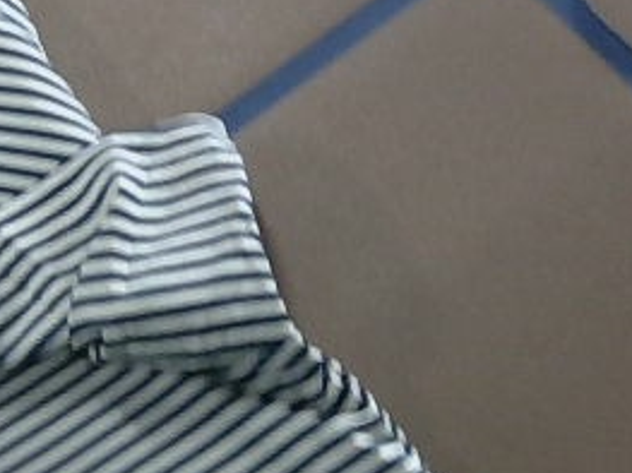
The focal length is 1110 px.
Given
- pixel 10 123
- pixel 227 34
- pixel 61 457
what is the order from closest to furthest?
pixel 61 457
pixel 10 123
pixel 227 34

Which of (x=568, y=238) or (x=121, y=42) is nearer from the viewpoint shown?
(x=568, y=238)

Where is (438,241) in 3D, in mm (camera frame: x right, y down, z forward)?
(35, 1, 325)

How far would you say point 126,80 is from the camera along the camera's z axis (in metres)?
0.36

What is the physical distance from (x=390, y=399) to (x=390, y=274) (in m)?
0.04

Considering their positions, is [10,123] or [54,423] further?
[10,123]

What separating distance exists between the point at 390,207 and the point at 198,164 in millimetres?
58

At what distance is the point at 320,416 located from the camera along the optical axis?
299 mm

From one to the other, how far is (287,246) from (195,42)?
0.08 meters

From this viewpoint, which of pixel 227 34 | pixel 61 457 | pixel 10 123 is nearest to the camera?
pixel 61 457

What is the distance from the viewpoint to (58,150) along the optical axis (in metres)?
0.33

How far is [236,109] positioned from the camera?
351mm

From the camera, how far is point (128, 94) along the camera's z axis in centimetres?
35.8

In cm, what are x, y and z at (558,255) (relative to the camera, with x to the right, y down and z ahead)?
(6.9, 0.5, 31.9)

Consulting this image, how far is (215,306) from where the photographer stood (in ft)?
0.99

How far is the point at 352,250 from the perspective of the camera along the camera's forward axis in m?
0.33

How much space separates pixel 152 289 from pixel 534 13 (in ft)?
0.49

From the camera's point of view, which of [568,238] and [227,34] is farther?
[227,34]

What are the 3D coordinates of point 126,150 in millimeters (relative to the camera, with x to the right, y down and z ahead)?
(-57, -26, 330)

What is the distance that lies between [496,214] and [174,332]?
99 millimetres

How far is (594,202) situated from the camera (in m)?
0.32

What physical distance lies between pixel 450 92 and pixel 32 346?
0.481ft

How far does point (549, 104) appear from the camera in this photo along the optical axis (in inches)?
13.28
